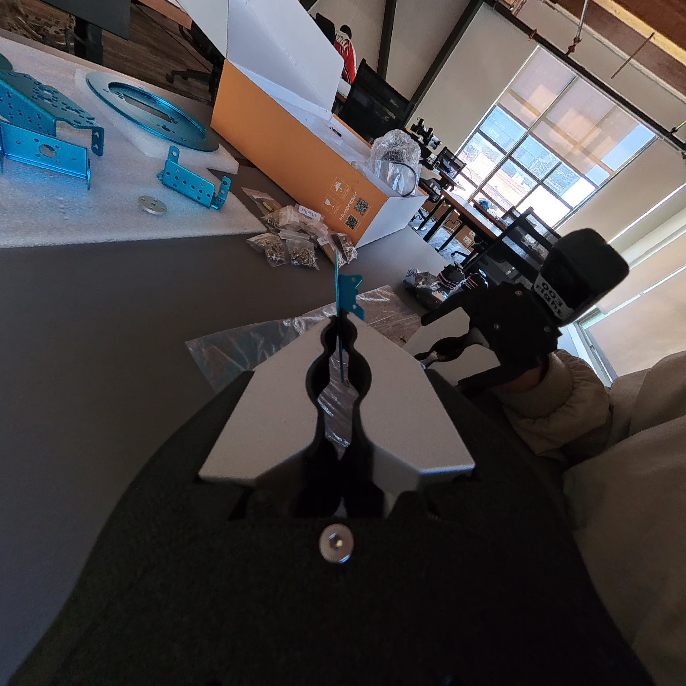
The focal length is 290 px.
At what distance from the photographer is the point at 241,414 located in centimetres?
7.9

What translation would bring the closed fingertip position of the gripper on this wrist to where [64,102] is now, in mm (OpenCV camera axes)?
(-215, -171, 69)

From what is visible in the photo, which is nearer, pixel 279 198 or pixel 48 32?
pixel 279 198

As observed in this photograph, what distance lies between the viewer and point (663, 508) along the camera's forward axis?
226 millimetres

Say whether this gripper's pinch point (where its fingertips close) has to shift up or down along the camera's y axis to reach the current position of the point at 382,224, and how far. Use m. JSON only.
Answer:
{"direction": "up", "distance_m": 0.179}

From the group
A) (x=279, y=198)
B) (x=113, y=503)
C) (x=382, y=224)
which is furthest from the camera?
(x=382, y=224)

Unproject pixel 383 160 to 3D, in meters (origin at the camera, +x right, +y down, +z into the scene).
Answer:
(0.074, -0.337, 0.532)

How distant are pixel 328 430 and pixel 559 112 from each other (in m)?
6.850

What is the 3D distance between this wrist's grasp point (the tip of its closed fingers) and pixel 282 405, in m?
0.080

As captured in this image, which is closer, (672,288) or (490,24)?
(672,288)

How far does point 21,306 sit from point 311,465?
0.585ft

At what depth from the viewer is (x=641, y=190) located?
14.815 feet

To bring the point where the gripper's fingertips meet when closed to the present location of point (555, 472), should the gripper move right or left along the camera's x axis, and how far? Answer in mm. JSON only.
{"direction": "right", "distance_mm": 247}

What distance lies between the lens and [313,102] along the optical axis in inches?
22.75

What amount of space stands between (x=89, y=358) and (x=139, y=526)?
13.3 cm

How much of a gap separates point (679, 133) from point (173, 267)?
6814 millimetres

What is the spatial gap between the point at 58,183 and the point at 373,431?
0.917 ft

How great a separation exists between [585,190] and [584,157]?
49.9 centimetres

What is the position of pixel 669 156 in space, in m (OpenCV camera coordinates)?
(4.812, -2.752, 4.243)

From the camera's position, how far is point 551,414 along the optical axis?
32.0cm

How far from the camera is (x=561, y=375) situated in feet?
0.984

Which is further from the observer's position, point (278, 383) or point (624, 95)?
point (624, 95)

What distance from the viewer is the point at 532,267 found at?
1978 millimetres

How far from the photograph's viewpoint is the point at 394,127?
192.2 centimetres

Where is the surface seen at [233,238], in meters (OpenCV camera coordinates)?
(-0.108, -0.103, 0.283)

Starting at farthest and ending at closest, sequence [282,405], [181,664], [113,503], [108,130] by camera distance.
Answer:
[108,130], [113,503], [282,405], [181,664]

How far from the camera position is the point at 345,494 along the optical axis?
0.581ft
